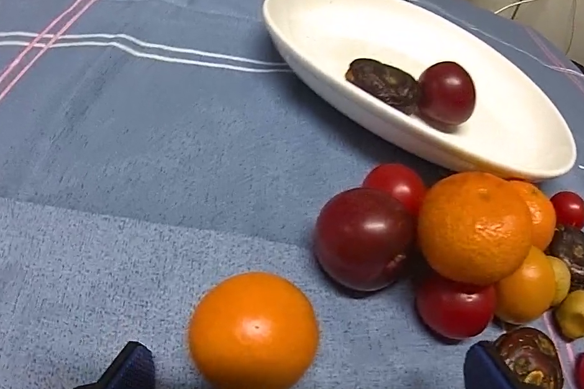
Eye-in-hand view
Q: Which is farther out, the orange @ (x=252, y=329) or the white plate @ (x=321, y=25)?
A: The white plate
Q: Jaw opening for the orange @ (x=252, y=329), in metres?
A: 0.037 meters
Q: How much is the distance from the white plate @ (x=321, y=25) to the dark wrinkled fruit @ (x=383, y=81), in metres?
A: 0.121 meters
